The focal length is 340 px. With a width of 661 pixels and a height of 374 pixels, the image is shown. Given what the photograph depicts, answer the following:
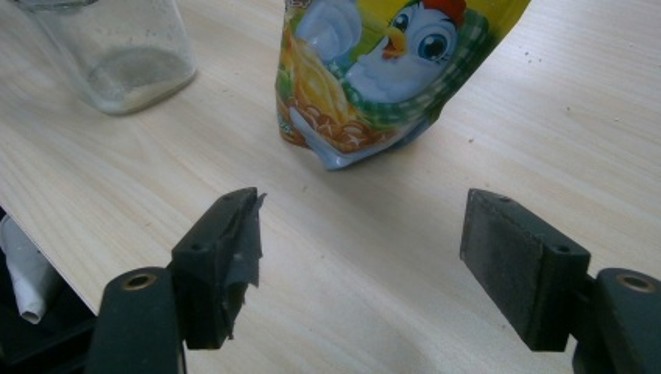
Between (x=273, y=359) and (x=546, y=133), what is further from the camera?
(x=546, y=133)

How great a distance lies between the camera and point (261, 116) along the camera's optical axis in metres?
0.213

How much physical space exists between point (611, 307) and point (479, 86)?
0.200 m

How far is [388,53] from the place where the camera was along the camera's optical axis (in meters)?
0.131

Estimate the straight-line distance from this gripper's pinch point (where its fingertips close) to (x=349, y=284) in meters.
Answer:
0.051

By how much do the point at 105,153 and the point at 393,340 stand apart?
0.186 m

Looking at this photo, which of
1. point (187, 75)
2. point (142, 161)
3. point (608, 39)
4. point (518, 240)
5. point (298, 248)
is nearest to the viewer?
point (518, 240)

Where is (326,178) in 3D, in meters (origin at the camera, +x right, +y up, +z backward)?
(-0.002, 0.004, -0.183)

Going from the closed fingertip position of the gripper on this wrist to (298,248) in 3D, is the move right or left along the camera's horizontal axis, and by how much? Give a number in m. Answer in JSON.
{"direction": "left", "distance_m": 0.023}

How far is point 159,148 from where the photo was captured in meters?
0.197

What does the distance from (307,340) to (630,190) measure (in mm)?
182

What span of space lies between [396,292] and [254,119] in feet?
0.434

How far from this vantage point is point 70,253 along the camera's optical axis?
0.517 feet

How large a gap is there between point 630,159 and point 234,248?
224 mm

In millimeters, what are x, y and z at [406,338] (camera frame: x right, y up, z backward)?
(30, -61, -135)

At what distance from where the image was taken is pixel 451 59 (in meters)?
0.124

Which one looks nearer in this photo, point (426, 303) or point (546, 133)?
point (426, 303)

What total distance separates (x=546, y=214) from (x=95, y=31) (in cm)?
25.1

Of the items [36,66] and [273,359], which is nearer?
[273,359]

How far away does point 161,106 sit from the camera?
218mm

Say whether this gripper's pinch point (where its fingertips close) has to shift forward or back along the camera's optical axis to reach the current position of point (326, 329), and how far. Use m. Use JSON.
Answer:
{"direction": "forward", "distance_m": 0.024}

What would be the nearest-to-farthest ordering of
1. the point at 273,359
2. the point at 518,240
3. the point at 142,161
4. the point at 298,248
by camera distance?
the point at 518,240 < the point at 273,359 < the point at 298,248 < the point at 142,161

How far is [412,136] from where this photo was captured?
6.77 inches

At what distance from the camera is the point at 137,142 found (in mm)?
200

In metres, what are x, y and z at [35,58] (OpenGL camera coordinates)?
(-0.223, 0.097, -0.255)

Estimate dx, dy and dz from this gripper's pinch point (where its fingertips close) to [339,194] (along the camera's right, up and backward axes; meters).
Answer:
(-0.004, 0.003, -0.064)

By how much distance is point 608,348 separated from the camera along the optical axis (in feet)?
0.180
